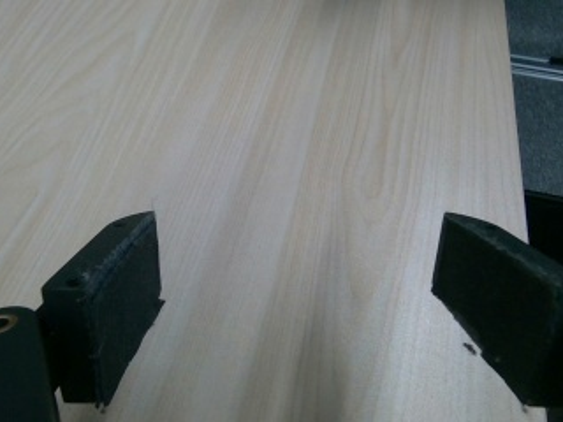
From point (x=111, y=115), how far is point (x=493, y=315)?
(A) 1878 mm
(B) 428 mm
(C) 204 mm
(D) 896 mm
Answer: C
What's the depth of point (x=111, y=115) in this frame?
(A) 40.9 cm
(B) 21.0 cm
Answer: B
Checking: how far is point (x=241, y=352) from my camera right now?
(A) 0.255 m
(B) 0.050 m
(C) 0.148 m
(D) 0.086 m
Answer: C
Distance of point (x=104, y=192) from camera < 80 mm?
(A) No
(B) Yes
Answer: A
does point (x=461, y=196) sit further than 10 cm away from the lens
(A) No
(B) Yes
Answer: B
